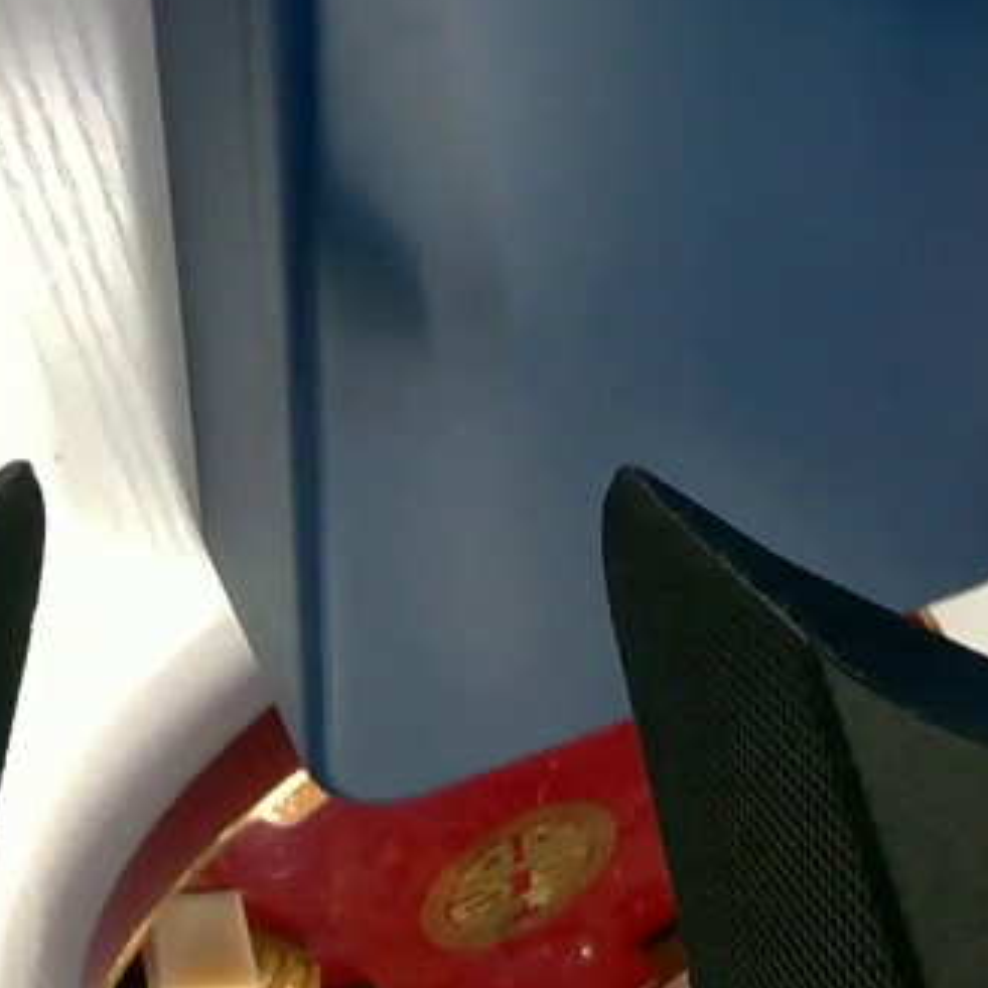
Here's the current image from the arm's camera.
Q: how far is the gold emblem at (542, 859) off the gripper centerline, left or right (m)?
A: right by 0.066
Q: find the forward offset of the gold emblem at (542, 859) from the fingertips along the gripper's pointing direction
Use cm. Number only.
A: 3.4
